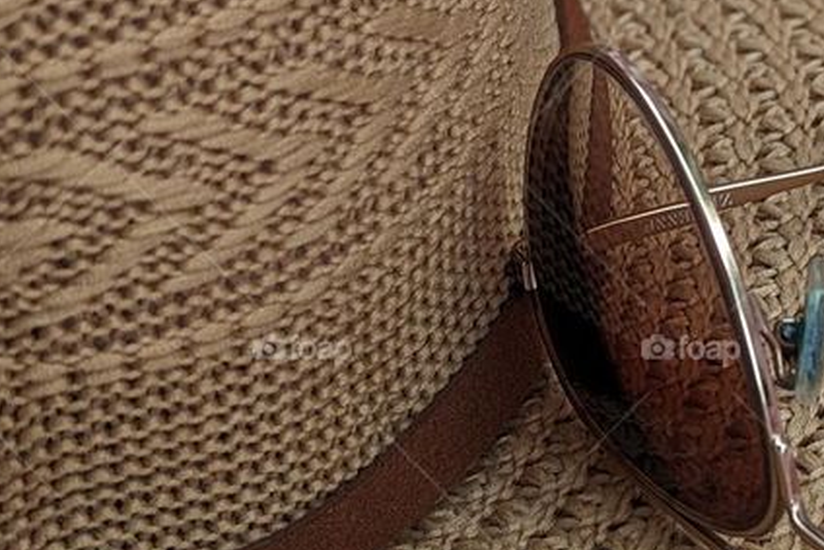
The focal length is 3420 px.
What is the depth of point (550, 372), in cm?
35.1
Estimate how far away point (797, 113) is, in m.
0.364
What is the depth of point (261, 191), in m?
0.304
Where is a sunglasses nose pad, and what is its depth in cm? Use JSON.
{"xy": [807, 331], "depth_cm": 32.4}
